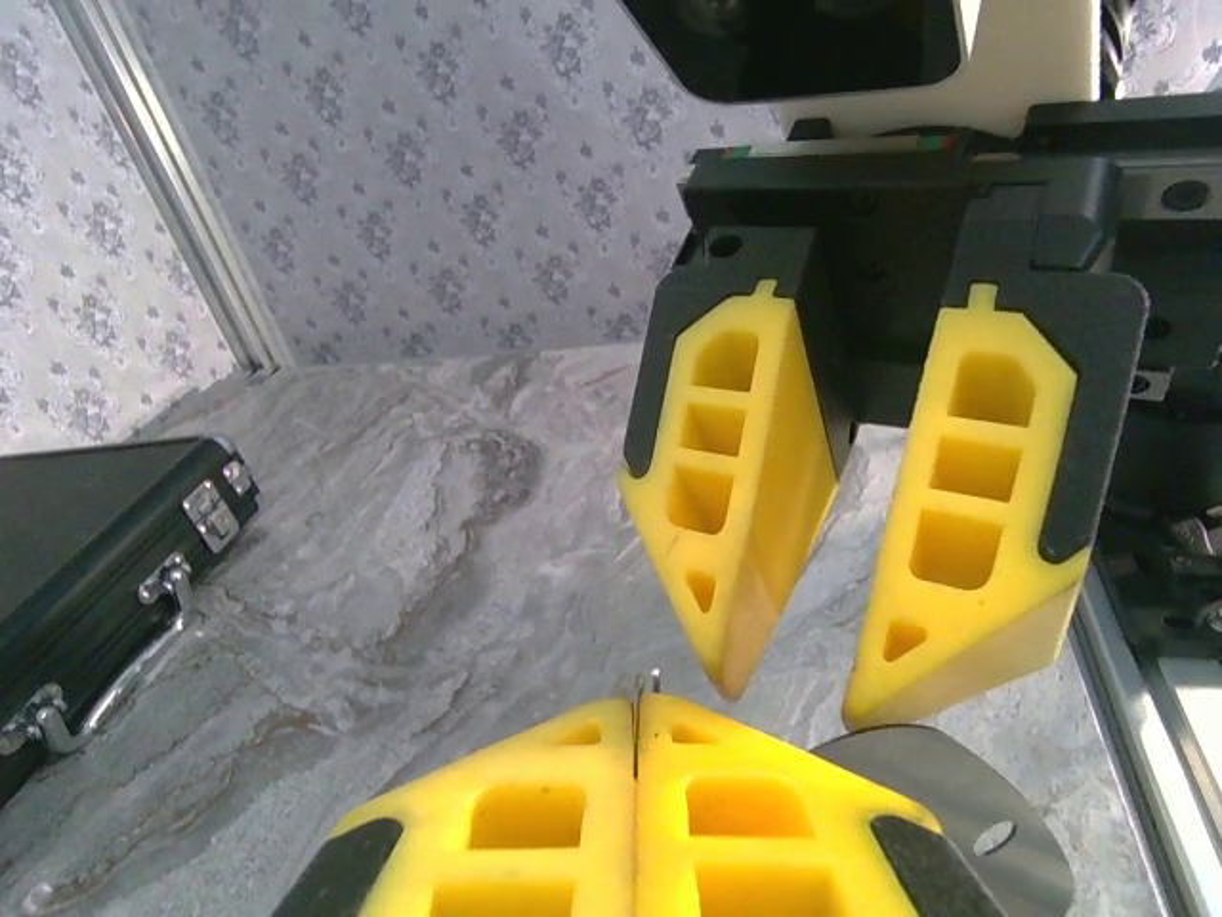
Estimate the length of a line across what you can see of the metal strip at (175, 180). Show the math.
True span ≈ 5.0 cm
Edges: (151, 193), (197, 169)
Span in the image = √((197 − 151)² + (193 − 169)²) = 52 px
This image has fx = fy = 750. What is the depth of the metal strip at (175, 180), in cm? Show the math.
Depth = focal length × true span ÷ span in the image = 750 × 5.0 ÷ 52 = 72.1 cm
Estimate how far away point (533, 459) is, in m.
0.518
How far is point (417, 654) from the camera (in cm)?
38.3
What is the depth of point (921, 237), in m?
0.127
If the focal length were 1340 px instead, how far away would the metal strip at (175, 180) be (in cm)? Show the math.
Depth = focal length × true span ÷ span in the image = 1340 × 5.0 ÷ 52 = 128.8 cm
